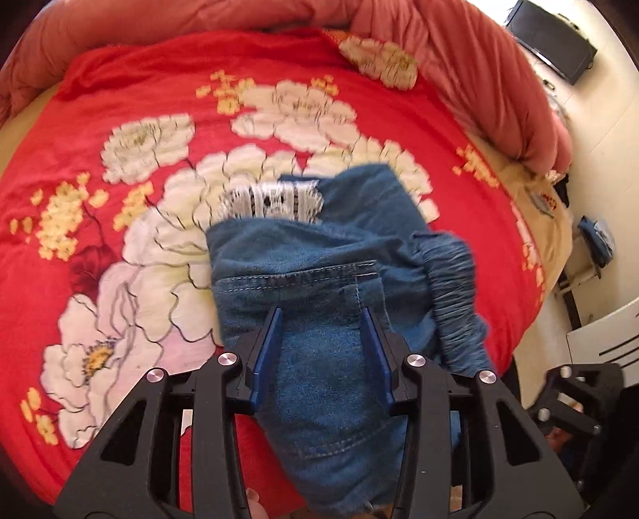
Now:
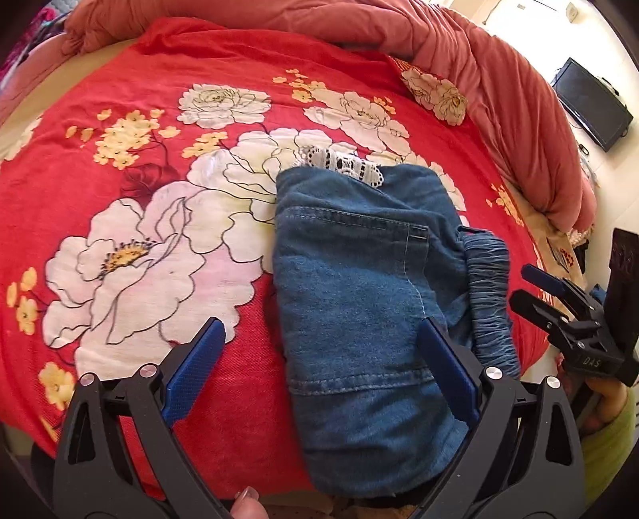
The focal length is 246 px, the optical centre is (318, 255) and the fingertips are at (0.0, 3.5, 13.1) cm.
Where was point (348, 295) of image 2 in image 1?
[302, 368]
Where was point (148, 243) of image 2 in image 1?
[110, 341]
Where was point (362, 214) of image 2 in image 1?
[299, 271]
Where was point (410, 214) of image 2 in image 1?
[353, 253]
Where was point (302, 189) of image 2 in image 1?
[230, 253]
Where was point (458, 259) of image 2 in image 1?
[418, 277]
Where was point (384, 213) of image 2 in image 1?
[323, 261]
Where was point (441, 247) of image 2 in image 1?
[397, 273]
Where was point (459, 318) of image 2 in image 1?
[428, 339]
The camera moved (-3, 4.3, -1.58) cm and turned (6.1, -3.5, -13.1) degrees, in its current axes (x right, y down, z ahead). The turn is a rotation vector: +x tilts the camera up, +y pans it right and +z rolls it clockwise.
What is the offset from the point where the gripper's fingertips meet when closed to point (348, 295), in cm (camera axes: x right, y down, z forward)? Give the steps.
In image 1: (302, 368)
Lens distortion: too large to triangulate
Depth ≈ 11.8 cm
Right of the camera = (x − centre x) × depth / focal length = (348 − 318) × 11.8 / 246 = 1.4 cm
Down from the camera = (y − centre y) × depth / focal length = (295 − 255) × 11.8 / 246 = 1.9 cm
From the fingertips = (right, down, depth) − fingertips = (1.4, 1.9, 11.8) − (0.0, 3.5, 13.1) = (1.4, -1.6, -1.3) cm
Between the fingers? no
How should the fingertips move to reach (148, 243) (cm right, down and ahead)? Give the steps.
In image 1: (110, 341)
Lens distortion: too large to triangulate
Depth ≈ 12.5 cm
Right of the camera ≈ -10.4 cm
Down from the camera ≈ -0.7 cm
From the fingertips = (right, down, depth) − fingertips = (-10.4, -0.7, 12.5) − (0.0, 3.5, 13.1) = (-10.4, -4.2, -0.6) cm
Between the fingers? no
